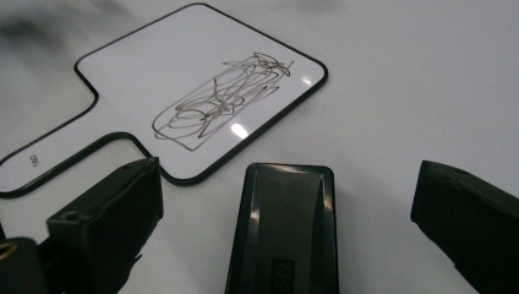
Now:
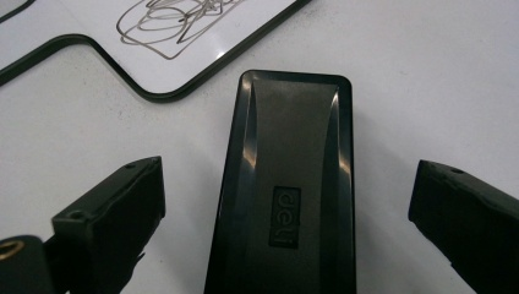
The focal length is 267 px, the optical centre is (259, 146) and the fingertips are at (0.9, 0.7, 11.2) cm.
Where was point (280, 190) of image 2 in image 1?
[277, 262]
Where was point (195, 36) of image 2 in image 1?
[212, 131]
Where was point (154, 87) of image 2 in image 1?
[179, 174]
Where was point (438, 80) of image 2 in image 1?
[412, 163]
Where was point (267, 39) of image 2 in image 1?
[269, 132]
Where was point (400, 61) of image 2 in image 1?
[379, 148]
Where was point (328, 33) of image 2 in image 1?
[319, 127]
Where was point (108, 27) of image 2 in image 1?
[145, 126]
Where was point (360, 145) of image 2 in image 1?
[347, 221]
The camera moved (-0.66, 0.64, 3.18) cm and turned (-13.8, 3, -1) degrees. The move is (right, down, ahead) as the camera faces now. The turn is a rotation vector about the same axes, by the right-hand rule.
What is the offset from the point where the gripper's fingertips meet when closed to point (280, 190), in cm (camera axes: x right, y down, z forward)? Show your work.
In image 1: (277, 262)
Lens distortion: small
With the camera's turn undone = (277, 262) rotated by (13.8, -3, 1) degrees = (261, 192)
Disparity in x = 261 - 280 = -19 px
Pixels from centre = 261 - 259 = 2 px
Depth = (focal length × move right - pixels from centre × move ahead) / disparity = (267 × (-0.66) - 2 × 3.18) / (-19) = (-176.22 - 6.36) / (-19) = -182.58 / (-19) = 9.6 cm
Right of the camera = (x - centre x) × depth / focal length = (280 - 259) × 9.6 / 267 = 0.8 cm
Down from the camera = (y - centre y) × depth / focal length = (190 - 146) × 9.6 / 267 = 1.6 cm
From the fingertips = (right, down, depth) - fingertips = (0.8, 1.6, 9.6) - (0.9, 0.7, 11.2) = (-0.1, 0.9, -1.6) cm
Between the fingers? yes
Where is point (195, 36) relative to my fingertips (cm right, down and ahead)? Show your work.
In image 1: (212, 131)
Lens distortion: small
With the camera's turn undone = (212, 131) rotated by (13.8, -3, 1) degrees = (196, 63)
Disparity in y = 63 - 36 = 27 px
Pixels from centre = 63 - 146 = -83 px
Depth = (focal length × move down - pixels from centre × move ahead) / disparity = (267 × 0.64 - (-83) × 3.18) / 27 = (170.88 - (-263.94)) / 27 = 434.82 / 27 = 16.1 cm
Right of the camera = (x - centre x) × depth / focal length = (195 - 259) × 16.1 / 267 = -3.9 cm
Down from the camera = (y - centre y) × depth / focal length = (36 - 146) × 16.1 / 267 = -6.6 cm
From the fingertips = (right, down, depth) - fingertips = (-3.9, -6.6, 16.1) - (0.9, 0.7, 11.2) = (-4.8, -7.3, 4.9) cm
Between the fingers? no
